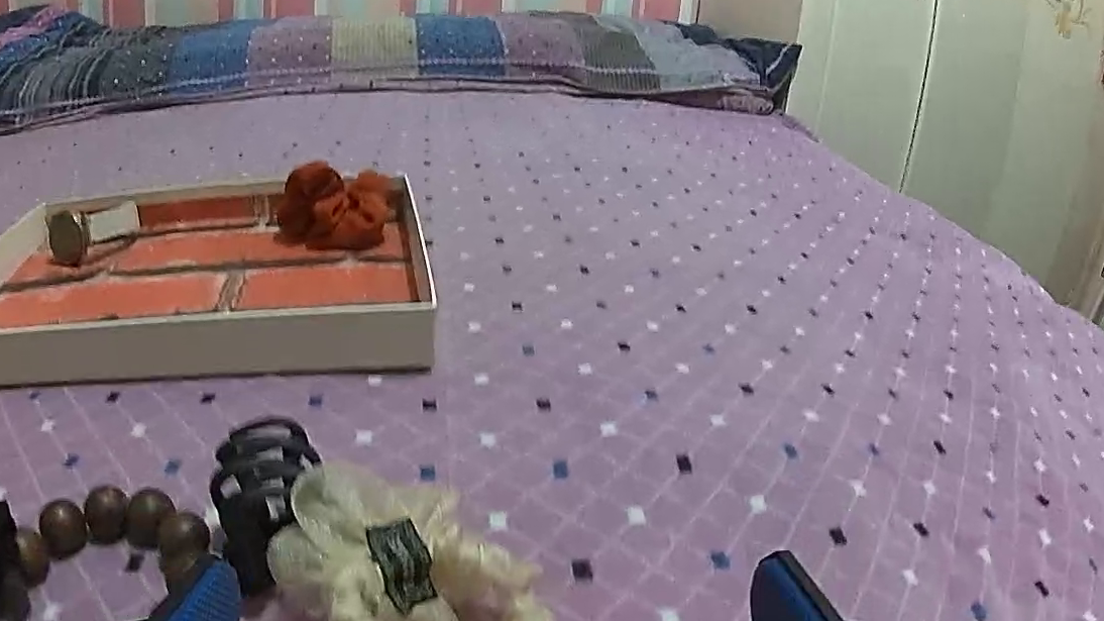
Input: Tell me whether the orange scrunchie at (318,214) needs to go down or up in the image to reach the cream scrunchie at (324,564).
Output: down
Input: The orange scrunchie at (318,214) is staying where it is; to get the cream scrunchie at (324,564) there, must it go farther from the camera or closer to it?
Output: farther
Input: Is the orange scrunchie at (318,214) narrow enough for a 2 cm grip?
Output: nope
